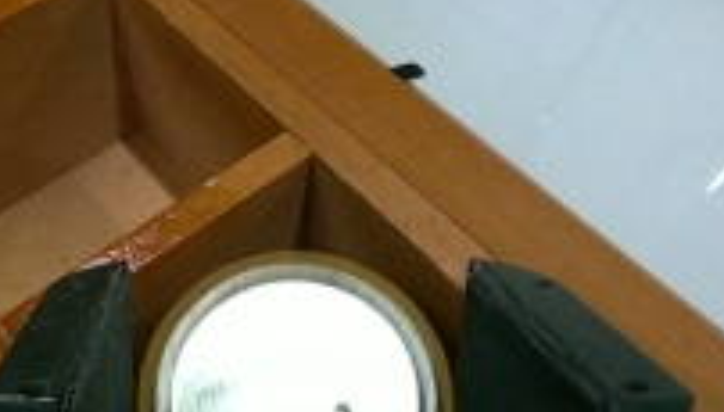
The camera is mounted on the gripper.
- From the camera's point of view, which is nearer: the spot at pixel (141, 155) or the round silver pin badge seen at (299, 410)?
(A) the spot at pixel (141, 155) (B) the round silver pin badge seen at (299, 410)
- (B)
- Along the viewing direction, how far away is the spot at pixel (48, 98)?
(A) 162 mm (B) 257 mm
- (A)
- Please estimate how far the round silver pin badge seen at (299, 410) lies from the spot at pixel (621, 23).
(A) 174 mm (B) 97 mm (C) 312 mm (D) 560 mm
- (A)
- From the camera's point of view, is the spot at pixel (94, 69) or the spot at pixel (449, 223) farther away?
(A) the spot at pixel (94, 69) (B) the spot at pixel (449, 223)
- (A)
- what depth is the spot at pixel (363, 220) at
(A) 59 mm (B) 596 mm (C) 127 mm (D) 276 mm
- (C)
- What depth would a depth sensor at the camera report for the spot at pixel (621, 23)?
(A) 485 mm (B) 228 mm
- (B)
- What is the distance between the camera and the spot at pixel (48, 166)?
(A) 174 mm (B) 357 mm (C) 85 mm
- (A)
